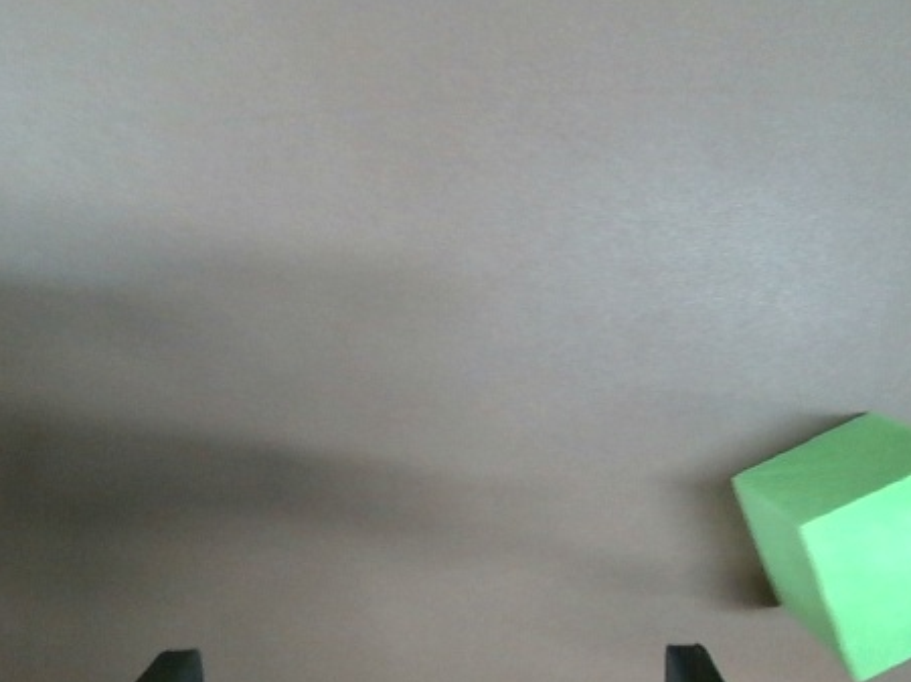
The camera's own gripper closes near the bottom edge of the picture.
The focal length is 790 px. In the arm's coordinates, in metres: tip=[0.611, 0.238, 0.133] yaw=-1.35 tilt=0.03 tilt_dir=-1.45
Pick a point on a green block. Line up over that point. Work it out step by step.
Green block: at (879, 543)
Where the gripper would land: (446, 485)
Offset right in the picture ≈ 0.139 m
Offset up in the picture ≈ -0.008 m
Picture right, in the arm's axes = (cos(yaw), sin(yaw)) = (cos(-1.35), sin(-1.35)) = (0.219, -0.976)
Picture up, in the arm's axes = (-sin(yaw), cos(yaw)) = (0.976, 0.219)
Move = offset right · picture right + offset up · picture up = 0.139 · (0.219, -0.976) + (-0.008) · (0.976, 0.219) = (0.023, -0.137) m
New position = tip + move = (0.611, 0.238) + (0.023, -0.137) = (0.634, 0.101) m
Distance to move = √(0.023² + (-0.137)²) = 0.139 m
Lined up already (within 0.02 m)? 0.139 ≥ 0.02, so no
